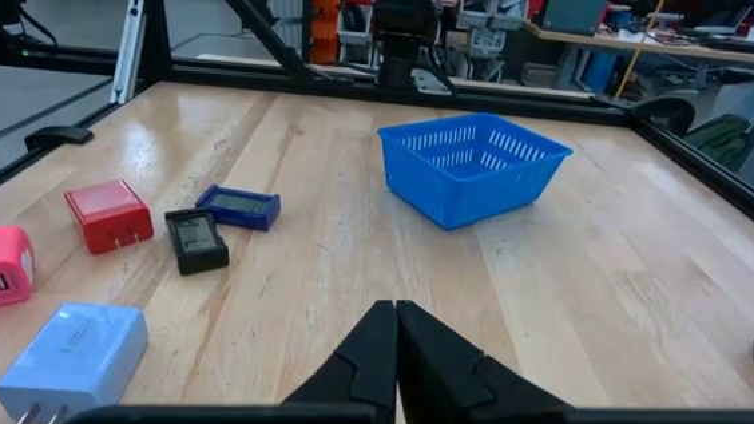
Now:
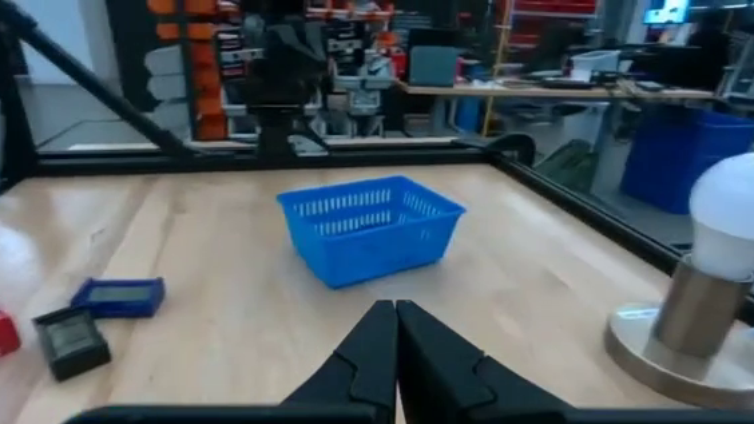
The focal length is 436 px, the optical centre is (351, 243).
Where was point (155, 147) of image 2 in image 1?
[278, 65]
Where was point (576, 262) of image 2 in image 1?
[727, 257]
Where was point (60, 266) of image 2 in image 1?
[186, 169]
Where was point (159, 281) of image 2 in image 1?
[276, 198]
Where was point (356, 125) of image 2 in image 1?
[472, 68]
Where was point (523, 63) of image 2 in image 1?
[685, 15]
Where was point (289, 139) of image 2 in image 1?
[412, 73]
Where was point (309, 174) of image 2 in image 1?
[425, 112]
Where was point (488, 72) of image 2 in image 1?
[639, 22]
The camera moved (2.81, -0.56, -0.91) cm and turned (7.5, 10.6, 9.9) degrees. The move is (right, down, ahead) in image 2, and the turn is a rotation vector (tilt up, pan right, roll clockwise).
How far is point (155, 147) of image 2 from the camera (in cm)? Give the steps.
Same point in image 1: (278, 65)
Lens distortion: small
With the camera's turn undone = (278, 65) rotated by (-7.5, -10.6, -9.9) degrees = (171, 143)
Parallax in x = 171 − 155 = 16 px
Pixels from centre = 171 − 351 = -180 px
Depth = (focal length × move right − pixels from centre × move ahead) ÷ parallax = (436 × 2.81 − (-180) × (-0.91)) ÷ 16 = (1225.16 − 163.8) ÷ 16 = 1061.36 ÷ 16 = 66.3 cm
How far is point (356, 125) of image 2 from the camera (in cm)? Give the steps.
Same point in image 1: (472, 68)
Lens distortion: small
With the camera's turn undone = (472, 68) rotated by (-7.5, -10.6, -9.9) degrees = (361, 125)
Parallax in x = 361 − 356 = 5 px, too small to triangulate
Estimated depth ≈ 221.0 cm
